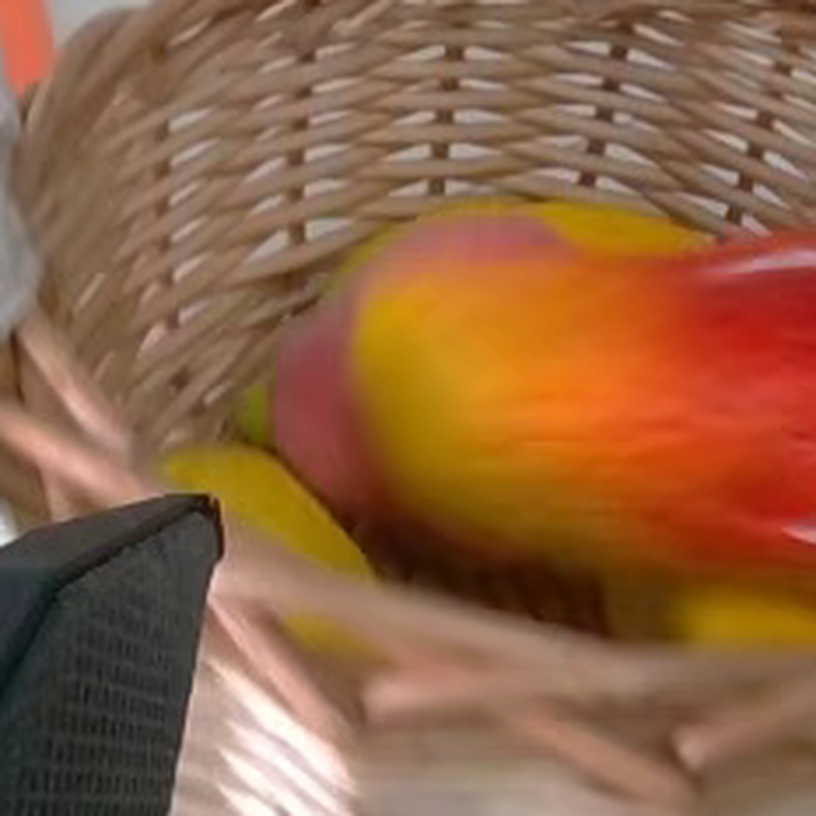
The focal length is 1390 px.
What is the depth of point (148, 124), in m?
0.23
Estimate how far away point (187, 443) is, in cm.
26.1
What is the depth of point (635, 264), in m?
0.19
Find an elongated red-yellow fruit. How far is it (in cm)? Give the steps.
Location: (772, 404)
Opposite edges: (707, 573), (727, 248)
Apparent span = √((727 − 707)² + (573 − 248)²) = 326 px
Actual span ≈ 4.5 cm
Depth = focal length × actual span / apparent span = 1390 × 4.5 / 326 = 19.2 cm
